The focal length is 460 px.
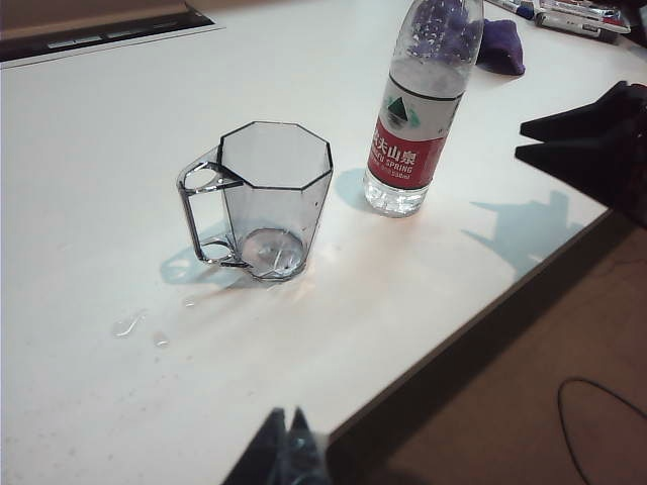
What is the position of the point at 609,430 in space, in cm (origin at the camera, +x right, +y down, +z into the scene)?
(62.2, 42.1, 103.4)

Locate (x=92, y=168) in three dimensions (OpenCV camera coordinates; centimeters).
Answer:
(-22.4, -7.1, 43.1)

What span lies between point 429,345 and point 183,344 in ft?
0.585

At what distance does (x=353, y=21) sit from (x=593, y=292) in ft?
3.426

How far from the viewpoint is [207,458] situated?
0.890ft

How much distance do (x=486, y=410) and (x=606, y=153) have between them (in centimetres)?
83.7

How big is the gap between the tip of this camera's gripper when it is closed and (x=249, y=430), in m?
0.209

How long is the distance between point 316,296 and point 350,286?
3.0 cm

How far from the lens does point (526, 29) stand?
2.746 feet

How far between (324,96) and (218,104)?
0.432ft

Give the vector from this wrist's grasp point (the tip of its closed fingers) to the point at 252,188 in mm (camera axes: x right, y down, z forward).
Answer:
(-42, -73, 197)

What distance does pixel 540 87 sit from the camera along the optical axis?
677 millimetres

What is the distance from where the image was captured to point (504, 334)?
1185 millimetres

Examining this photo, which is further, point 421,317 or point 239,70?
point 239,70

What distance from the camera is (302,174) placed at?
0.348m

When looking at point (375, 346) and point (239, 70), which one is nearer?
point (375, 346)

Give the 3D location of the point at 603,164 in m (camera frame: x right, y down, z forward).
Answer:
(0.199, -0.058, 0.338)

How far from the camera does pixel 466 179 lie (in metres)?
0.497

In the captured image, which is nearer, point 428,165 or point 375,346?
point 375,346

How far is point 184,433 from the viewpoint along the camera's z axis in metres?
0.279

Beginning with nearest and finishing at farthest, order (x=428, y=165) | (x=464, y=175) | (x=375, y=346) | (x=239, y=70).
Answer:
(x=375, y=346), (x=428, y=165), (x=464, y=175), (x=239, y=70)

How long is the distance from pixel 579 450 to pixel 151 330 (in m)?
1.017

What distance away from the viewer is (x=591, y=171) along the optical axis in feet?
1.133

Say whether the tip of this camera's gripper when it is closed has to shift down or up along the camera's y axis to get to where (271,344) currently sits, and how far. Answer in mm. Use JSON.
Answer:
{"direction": "down", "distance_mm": 34}

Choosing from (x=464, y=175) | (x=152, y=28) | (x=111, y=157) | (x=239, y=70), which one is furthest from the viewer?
(x=152, y=28)

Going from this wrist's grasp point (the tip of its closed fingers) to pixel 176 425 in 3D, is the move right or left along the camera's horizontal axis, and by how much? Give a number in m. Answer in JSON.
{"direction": "left", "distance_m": 0.086}

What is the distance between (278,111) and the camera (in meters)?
0.541
